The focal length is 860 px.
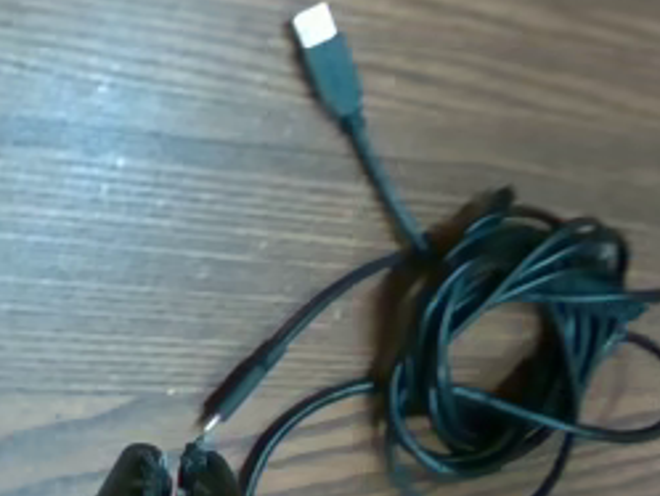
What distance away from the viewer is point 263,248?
12.27 inches

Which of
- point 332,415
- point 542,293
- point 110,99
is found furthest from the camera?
point 542,293

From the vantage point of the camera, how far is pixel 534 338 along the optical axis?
0.368 m

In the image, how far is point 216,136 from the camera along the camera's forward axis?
30.3 cm

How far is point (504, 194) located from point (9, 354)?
0.661 feet

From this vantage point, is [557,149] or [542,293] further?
[557,149]

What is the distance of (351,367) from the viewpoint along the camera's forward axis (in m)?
0.328

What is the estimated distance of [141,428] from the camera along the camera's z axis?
0.289 m

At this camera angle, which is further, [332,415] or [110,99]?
[332,415]

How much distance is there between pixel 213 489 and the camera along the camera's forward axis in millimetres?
81

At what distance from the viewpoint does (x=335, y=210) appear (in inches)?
12.81

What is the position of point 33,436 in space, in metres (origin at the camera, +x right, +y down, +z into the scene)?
(-0.096, 0.061, 0.272)

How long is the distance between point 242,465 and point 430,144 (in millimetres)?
141

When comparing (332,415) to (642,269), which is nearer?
(332,415)

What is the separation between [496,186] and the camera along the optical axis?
361 millimetres

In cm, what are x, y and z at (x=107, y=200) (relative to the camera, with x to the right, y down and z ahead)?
(-7.6, -1.6, 28.4)

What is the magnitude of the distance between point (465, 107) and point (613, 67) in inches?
3.16

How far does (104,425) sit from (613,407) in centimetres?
21.6

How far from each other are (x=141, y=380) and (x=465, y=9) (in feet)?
0.639

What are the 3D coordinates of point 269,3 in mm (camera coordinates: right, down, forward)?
(-23, -90, 313)

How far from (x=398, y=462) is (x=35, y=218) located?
0.535ft

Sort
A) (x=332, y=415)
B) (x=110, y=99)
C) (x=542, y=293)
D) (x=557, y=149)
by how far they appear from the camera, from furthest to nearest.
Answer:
1. (x=557, y=149)
2. (x=542, y=293)
3. (x=332, y=415)
4. (x=110, y=99)

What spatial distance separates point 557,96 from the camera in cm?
37.6
